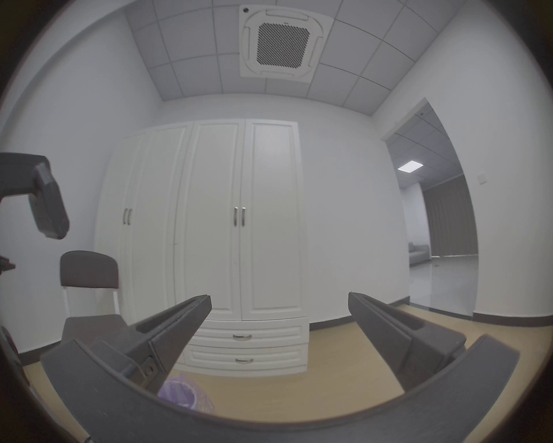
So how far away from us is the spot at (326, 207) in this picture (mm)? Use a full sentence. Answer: The z-distance from the camera to the spot at (326, 207) is 1516 mm.
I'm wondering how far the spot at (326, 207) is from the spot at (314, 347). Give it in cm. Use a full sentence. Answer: Taking depth into account, the spot at (314, 347) and the spot at (326, 207) are 132.3 cm apart.
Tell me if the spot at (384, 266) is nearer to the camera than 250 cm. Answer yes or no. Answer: Yes.
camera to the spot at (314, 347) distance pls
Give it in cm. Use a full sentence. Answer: The spot at (314, 347) is at a depth of 102.2 cm.
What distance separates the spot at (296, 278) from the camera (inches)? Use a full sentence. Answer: The z-distance from the camera to the spot at (296, 278) is 32.8 in.
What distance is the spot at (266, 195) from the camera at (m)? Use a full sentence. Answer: The spot at (266, 195) lies at roughly 0.890 m from the camera.
